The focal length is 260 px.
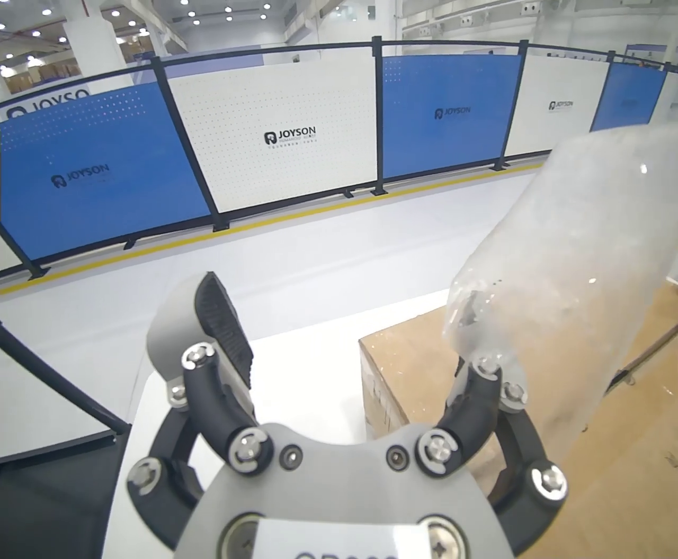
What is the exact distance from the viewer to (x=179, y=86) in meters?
1.535

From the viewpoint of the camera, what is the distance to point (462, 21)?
4132 millimetres

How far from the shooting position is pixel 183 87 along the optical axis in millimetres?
1546

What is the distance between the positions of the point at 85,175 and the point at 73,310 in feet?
3.044

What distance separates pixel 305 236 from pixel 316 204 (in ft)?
1.934

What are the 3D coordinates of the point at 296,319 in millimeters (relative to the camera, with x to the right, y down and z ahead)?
(-250, 203, 1319)

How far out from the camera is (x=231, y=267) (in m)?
1.725

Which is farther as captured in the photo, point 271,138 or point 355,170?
point 355,170

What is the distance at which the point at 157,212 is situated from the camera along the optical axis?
6.340 feet

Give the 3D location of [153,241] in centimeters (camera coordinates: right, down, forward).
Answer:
(-164.9, -33.9, 211.2)

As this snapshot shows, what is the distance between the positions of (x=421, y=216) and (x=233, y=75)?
5.461 feet

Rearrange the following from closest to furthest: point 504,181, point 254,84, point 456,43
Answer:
point 254,84 < point 456,43 < point 504,181

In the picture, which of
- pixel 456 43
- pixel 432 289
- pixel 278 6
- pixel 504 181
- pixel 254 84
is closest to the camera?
pixel 432 289

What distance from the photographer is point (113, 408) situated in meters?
1.001

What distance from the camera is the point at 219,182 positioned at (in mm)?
1971

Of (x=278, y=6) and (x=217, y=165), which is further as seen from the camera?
(x=278, y=6)

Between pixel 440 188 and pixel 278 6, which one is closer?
pixel 440 188

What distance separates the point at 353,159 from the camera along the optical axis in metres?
2.238

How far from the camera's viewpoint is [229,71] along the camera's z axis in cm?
158.6

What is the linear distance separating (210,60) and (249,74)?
0.808 ft

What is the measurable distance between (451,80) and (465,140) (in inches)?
22.34

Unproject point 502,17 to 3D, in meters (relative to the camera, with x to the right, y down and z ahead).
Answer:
(2.843, -4.785, 4.084)

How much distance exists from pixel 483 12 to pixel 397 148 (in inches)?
173.11
